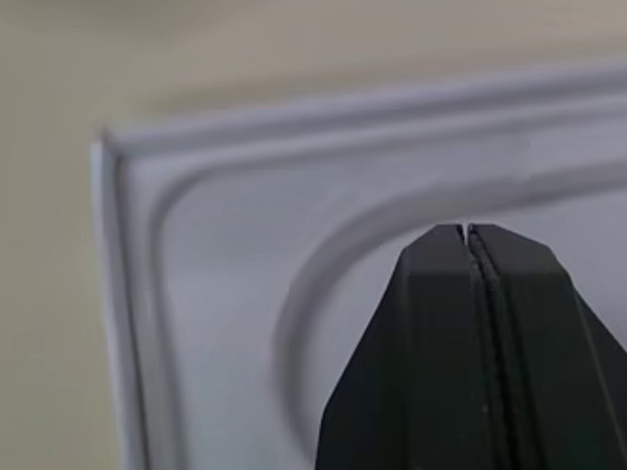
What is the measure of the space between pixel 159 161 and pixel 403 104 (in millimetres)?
46

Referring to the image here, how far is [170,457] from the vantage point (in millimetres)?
117

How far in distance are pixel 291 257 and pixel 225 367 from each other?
21mm

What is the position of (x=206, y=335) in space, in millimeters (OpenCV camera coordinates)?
(-17, 16, 123)

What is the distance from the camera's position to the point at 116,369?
0.122 meters

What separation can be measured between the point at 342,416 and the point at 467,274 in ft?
0.065

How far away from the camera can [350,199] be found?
5.26 inches

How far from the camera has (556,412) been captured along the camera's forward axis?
0.198 feet

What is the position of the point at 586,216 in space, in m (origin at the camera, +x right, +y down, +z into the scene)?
(0.051, -0.003, 0.135)

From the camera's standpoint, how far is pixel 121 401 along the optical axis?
120 millimetres

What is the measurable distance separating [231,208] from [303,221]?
13mm

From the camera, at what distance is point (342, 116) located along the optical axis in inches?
5.56

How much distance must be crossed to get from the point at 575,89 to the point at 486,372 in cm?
10.2

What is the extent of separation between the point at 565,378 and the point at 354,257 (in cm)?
6.5

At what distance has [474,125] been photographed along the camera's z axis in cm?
14.4

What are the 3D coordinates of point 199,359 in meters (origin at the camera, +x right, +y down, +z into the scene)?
(-0.018, 0.020, 0.122)

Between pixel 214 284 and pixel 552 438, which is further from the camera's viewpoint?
pixel 214 284

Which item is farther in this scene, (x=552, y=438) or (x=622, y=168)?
(x=622, y=168)

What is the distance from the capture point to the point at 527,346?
0.215 ft

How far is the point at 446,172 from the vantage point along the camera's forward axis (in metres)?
0.137

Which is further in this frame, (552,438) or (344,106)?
(344,106)
